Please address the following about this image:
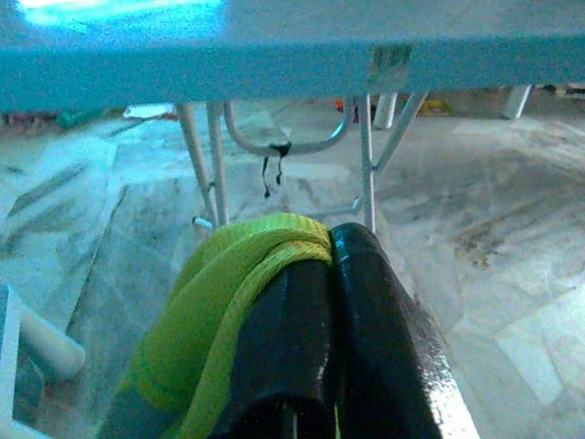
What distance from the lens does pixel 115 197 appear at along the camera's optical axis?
1.329m

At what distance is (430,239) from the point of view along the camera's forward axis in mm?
1145

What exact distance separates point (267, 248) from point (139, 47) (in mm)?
263

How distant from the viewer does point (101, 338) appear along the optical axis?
89.9 cm

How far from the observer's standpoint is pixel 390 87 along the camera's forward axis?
12.56 inches

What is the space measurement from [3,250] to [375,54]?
4.250ft

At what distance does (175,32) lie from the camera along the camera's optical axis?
29.6cm

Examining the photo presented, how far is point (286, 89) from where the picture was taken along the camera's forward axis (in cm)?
30.7

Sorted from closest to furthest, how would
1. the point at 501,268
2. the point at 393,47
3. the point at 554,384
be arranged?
the point at 393,47, the point at 554,384, the point at 501,268

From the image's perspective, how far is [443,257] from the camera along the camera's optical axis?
108.9cm

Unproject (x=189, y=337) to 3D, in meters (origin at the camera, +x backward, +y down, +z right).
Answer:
(-0.079, 0.026, -0.022)

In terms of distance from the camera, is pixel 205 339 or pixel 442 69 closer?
pixel 205 339

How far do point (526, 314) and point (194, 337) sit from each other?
109.0cm

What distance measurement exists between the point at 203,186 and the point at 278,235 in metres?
0.731

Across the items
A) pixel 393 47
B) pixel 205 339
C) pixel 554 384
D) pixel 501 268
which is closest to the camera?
pixel 205 339

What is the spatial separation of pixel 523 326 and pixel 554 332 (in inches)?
2.77

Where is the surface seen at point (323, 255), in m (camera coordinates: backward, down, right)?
(-0.076, 0.008, 0.006)

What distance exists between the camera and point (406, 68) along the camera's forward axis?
1.018 feet

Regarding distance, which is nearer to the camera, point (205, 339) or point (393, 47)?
point (205, 339)

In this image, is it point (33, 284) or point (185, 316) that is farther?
point (33, 284)

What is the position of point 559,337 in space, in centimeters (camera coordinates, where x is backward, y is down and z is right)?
(-89.5, 29.7, 65.2)

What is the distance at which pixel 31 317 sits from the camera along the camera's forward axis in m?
0.736

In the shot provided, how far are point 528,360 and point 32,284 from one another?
4.257 feet
